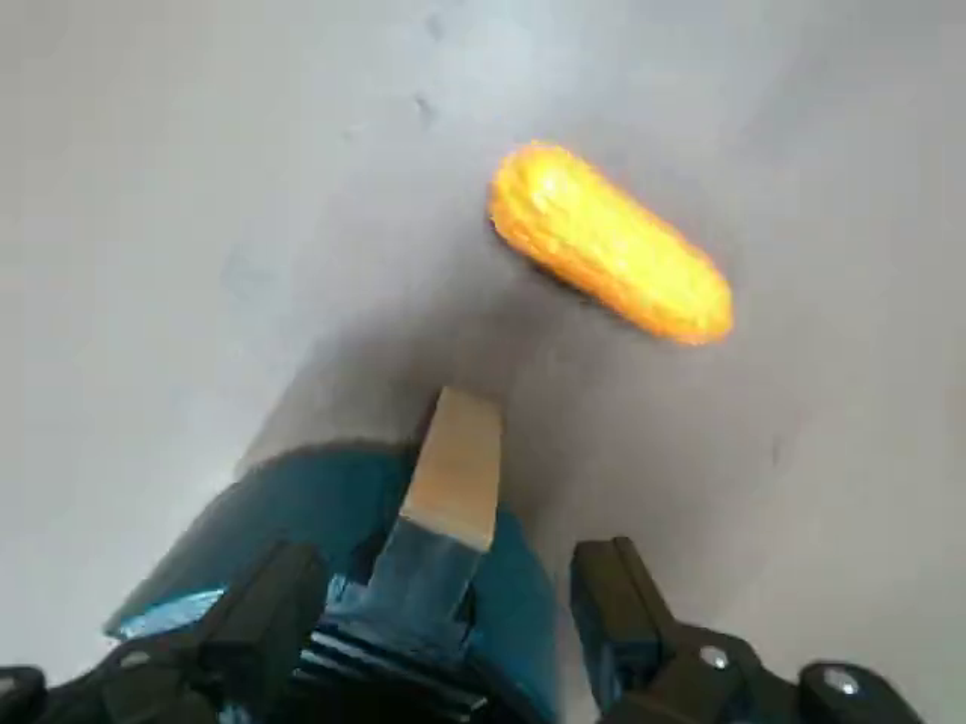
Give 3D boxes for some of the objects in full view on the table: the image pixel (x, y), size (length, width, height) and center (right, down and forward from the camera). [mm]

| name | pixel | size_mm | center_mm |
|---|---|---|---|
| yellow corn cob | [548, 204] | [129, 45, 44] | [61, -51, 272] |

